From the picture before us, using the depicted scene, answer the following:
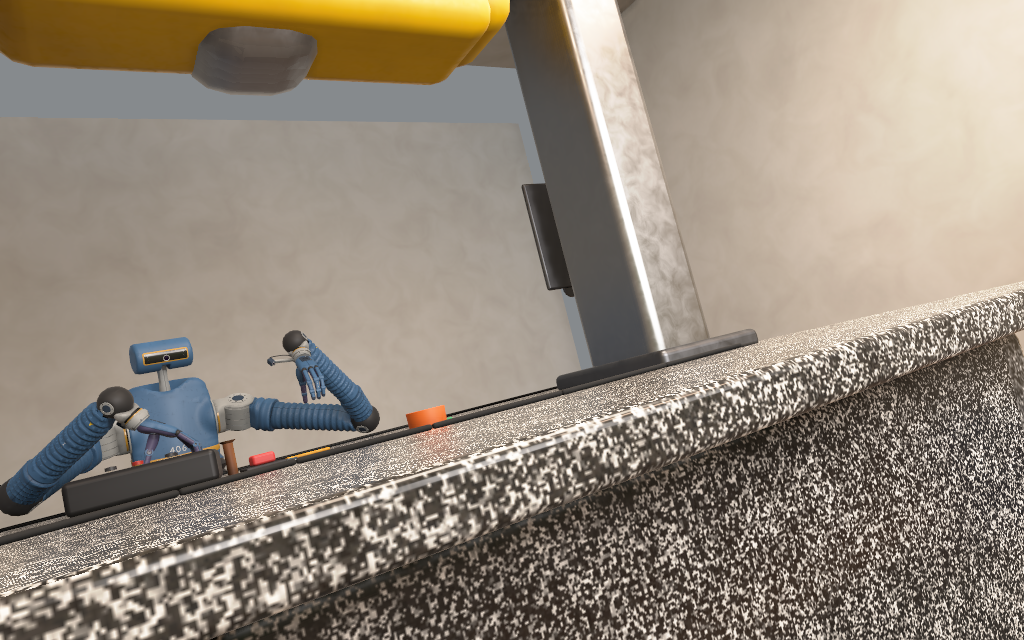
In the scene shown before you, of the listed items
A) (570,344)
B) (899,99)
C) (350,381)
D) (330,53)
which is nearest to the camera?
(330,53)

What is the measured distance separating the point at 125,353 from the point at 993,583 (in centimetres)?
629.1

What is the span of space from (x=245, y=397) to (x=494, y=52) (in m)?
4.680

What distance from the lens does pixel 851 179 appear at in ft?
15.188

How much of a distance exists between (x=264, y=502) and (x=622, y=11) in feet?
21.064

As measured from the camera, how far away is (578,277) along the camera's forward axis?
87.54 inches

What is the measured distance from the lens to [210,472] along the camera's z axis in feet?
5.207

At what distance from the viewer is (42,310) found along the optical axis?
18.391ft

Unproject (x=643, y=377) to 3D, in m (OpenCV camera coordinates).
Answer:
(0.290, 0.127, 1.473)

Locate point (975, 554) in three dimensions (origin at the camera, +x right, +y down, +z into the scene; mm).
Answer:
(856, 433, 1234)

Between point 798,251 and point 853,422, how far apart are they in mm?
4279

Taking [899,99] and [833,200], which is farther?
[833,200]

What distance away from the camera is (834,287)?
4.849 meters

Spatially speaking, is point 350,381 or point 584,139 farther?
point 350,381

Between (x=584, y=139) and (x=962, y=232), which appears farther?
(x=962, y=232)

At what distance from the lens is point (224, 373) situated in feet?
20.429

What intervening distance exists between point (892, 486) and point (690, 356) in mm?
638

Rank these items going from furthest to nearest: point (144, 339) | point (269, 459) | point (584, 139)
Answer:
point (144, 339) > point (584, 139) > point (269, 459)

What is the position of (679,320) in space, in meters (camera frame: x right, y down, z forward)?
(0.512, 0.002, 2.044)

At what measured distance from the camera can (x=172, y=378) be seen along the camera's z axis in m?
5.996

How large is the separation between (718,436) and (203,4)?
1.486 metres

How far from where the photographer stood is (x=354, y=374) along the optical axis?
6.859 m

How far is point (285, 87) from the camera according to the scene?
186.1 centimetres
